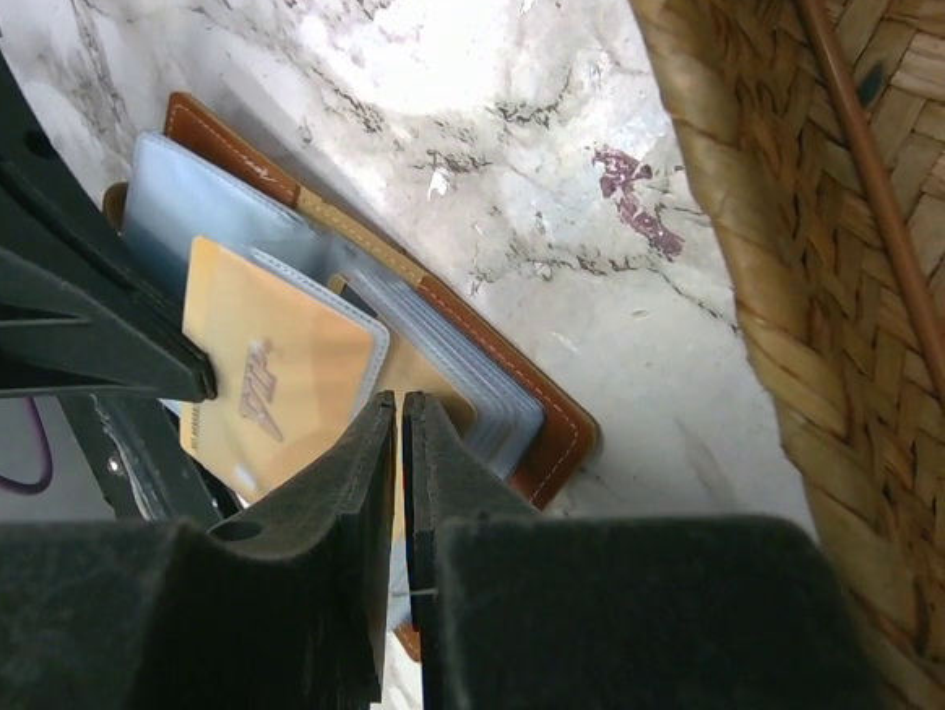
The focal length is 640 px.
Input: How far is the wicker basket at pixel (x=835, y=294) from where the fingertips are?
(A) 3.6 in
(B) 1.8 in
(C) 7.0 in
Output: A
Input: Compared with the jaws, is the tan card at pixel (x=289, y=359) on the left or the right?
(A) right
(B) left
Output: B
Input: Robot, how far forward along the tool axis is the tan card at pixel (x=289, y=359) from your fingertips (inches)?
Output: 0.7 in.
